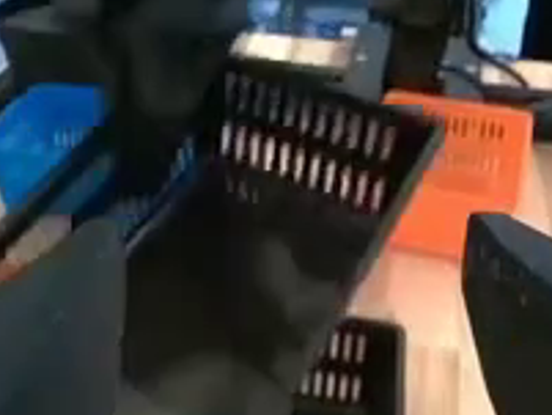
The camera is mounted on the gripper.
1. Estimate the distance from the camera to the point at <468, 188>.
28.1 inches
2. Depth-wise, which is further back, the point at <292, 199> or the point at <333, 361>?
The point at <333, 361>
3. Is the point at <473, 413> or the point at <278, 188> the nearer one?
The point at <278, 188>
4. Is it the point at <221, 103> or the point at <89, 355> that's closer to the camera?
The point at <89, 355>
